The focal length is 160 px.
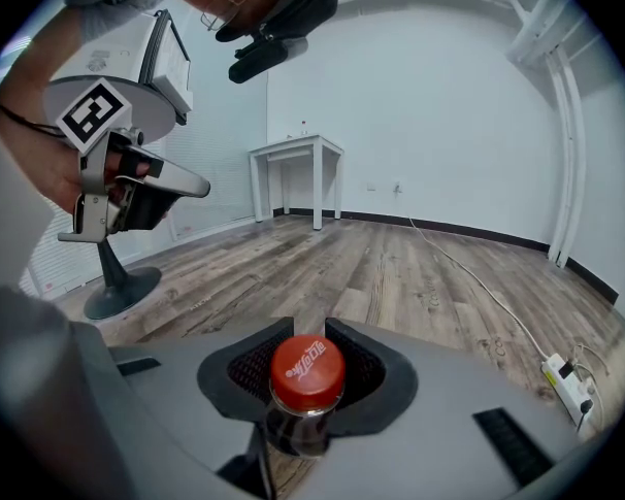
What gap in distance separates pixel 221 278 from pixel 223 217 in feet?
3.091

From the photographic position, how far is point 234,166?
4.162 feet

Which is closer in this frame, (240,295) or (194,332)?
(194,332)

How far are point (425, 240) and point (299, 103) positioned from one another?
6.413 ft

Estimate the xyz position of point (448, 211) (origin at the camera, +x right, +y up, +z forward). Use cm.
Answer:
(129.0, 34.6, 117.7)

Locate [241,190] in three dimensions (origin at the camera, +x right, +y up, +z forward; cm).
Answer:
(-71.0, 59.6, 141.1)

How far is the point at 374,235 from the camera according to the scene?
1129 millimetres

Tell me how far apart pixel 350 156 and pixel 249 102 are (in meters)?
1.215

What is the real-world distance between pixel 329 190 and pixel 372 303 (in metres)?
1.462

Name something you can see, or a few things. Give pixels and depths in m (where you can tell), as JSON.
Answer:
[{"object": "white table", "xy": [298, 147], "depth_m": 1.130}, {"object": "red cap", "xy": [306, 370]}]

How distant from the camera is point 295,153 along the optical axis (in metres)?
1.168

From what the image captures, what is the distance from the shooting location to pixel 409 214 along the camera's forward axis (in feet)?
4.508

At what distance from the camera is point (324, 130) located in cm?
142.4

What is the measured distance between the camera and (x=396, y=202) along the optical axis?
54.92 inches

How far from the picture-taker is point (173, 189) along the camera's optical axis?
0.123m

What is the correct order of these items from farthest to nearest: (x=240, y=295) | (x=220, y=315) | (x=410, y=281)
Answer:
(x=410, y=281)
(x=240, y=295)
(x=220, y=315)

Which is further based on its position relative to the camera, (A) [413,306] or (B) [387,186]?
(B) [387,186]

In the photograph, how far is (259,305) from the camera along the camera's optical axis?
18.34 inches
